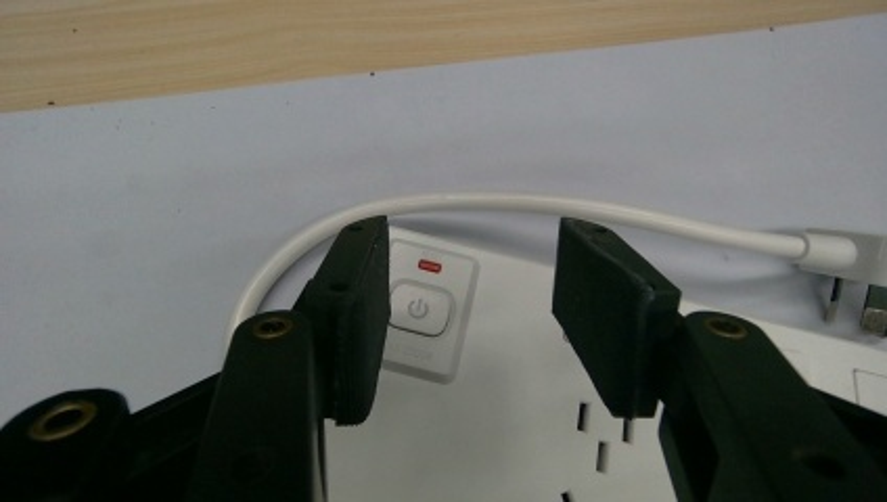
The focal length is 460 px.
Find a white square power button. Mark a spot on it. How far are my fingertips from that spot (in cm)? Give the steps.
Where the fingertips would meet: pixel (484, 259), depth ≈ 11.2 cm
White square power button: pixel (431, 270), depth ≈ 13.6 cm
Ahead = object depth - fingertip depth = 13.6 - 11.2 = 2.4 cm
Right of the fingertips ≈ -1.3 cm
Down from the fingertips ≈ 0.4 cm
Distance = sqrt(ahead^2 + right^2 + down^2) = sqrt(2.4^2 + (-1.3)^2 + 0.4^2) = 2.8 cm
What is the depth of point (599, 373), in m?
0.09
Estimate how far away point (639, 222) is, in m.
0.15
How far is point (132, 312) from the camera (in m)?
0.15
